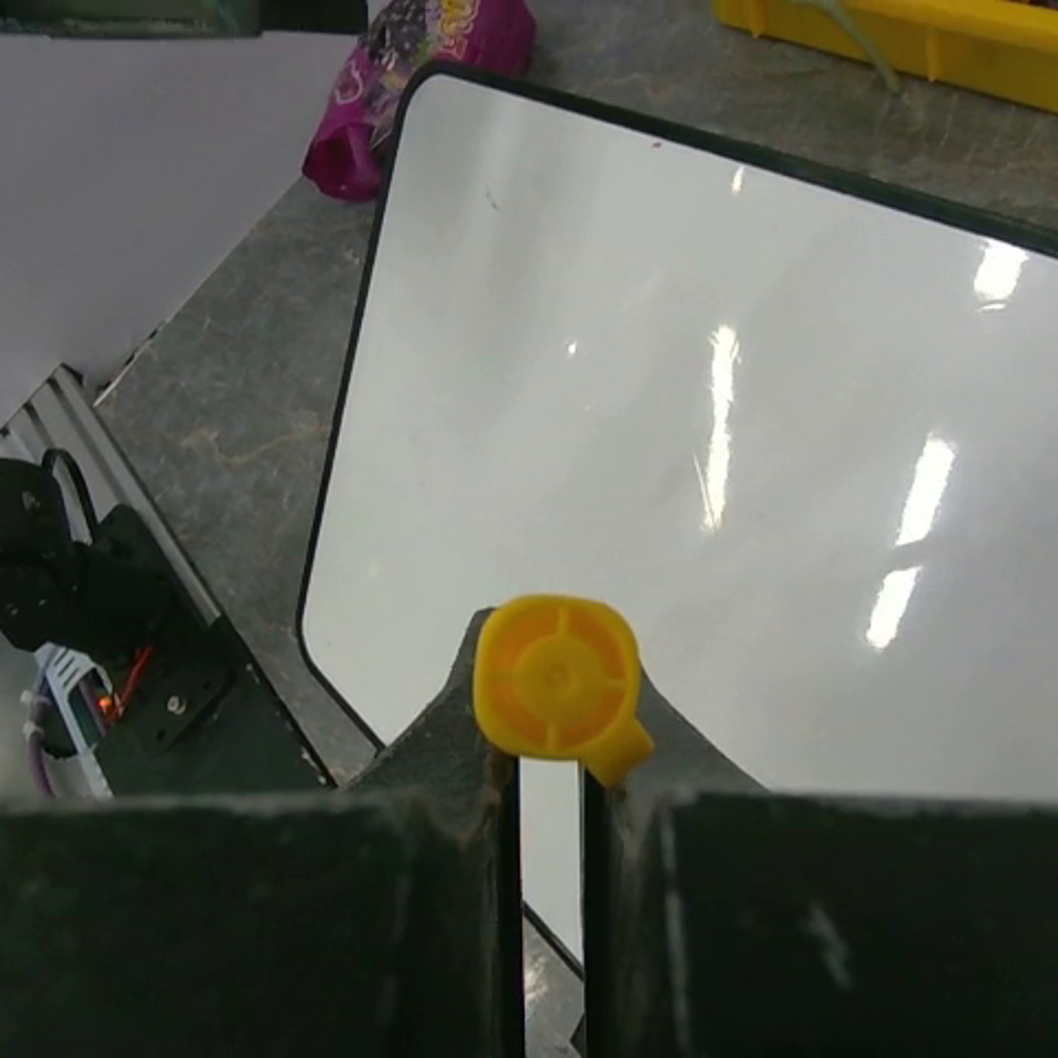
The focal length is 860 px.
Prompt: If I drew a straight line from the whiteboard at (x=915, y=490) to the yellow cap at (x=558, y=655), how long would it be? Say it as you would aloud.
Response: One hundred eighty-one millimetres

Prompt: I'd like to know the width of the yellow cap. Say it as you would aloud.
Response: Fifteen millimetres

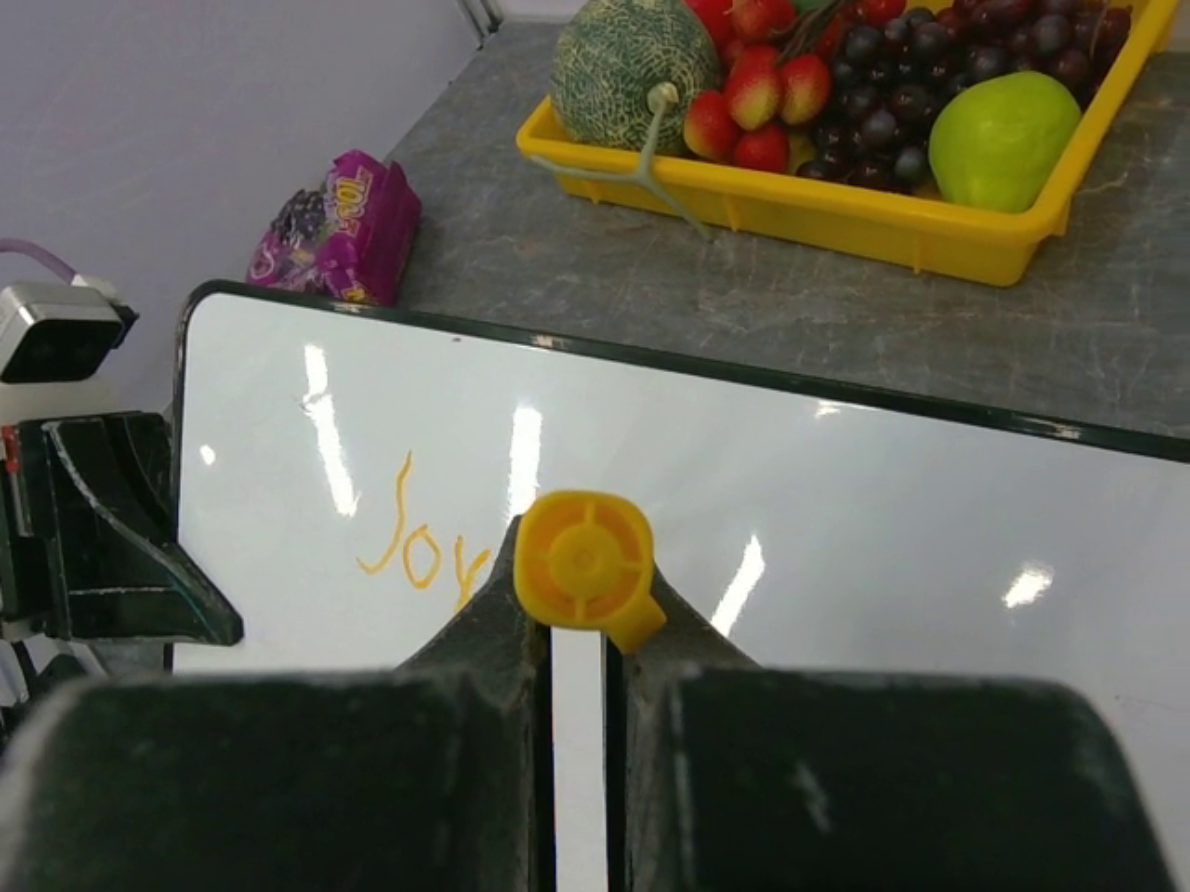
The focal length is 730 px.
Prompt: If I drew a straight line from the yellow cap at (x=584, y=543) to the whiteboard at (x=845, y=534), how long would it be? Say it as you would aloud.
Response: One hundred forty-three millimetres

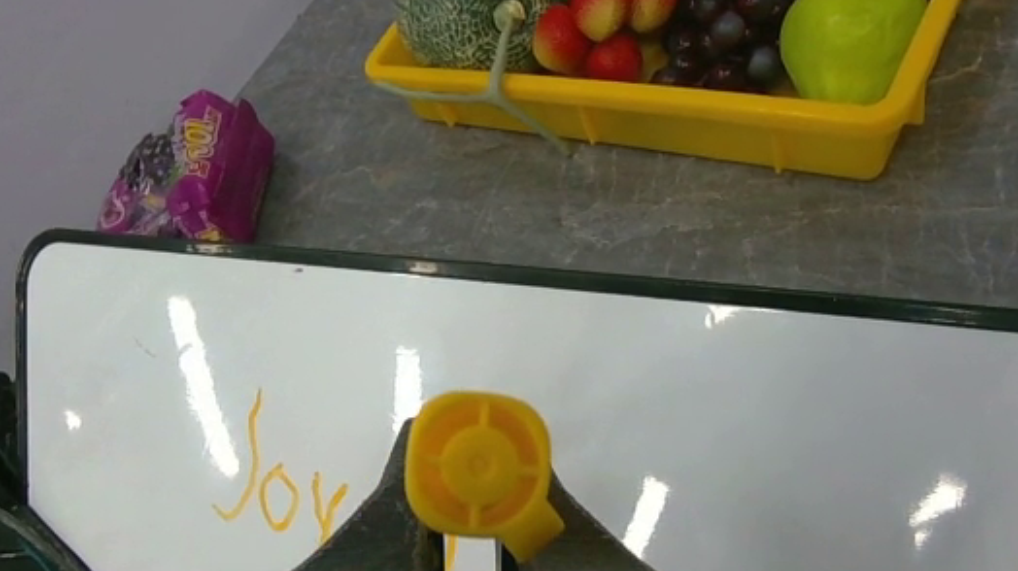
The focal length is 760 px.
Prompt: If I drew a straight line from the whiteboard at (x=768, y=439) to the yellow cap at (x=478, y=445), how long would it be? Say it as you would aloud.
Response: One hundred forty-three millimetres

